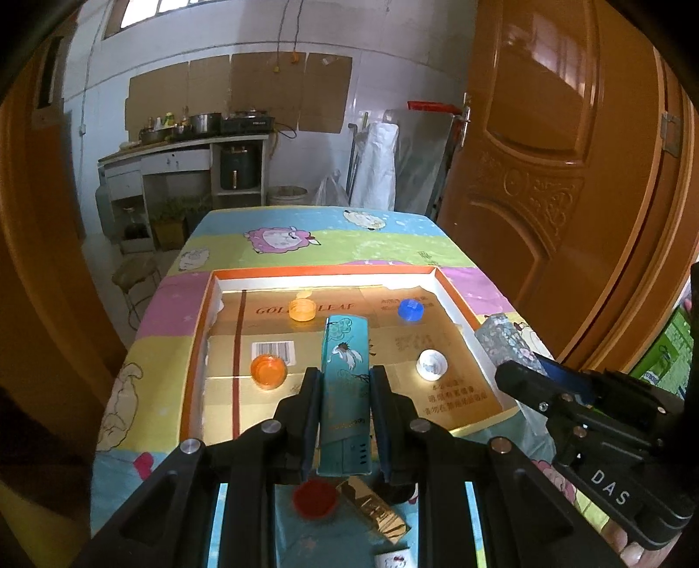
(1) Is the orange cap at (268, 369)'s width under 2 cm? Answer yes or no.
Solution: no
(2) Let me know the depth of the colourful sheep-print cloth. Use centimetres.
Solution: 15.8 cm
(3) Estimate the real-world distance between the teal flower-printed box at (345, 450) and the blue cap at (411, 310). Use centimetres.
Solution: 22.9 cm
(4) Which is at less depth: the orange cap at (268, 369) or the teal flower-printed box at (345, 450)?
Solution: the teal flower-printed box
